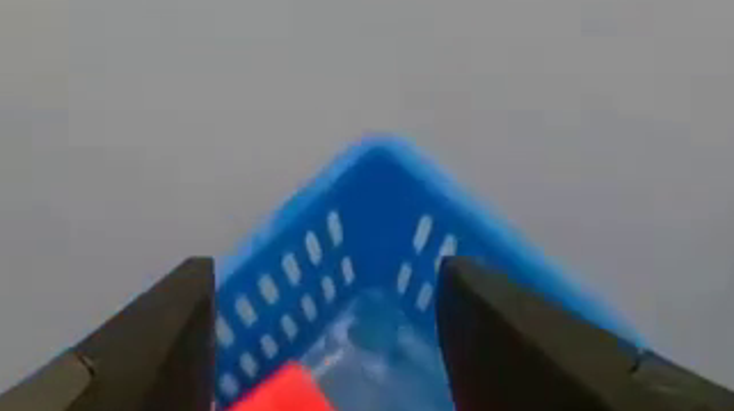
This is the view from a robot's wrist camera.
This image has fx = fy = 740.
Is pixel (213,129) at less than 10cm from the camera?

nope

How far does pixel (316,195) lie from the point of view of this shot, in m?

about 0.150m

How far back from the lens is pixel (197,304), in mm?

about 86mm

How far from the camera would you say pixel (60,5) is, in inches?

about 9.3in

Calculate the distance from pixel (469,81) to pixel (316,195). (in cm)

about 9.3cm

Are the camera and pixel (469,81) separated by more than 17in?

nope

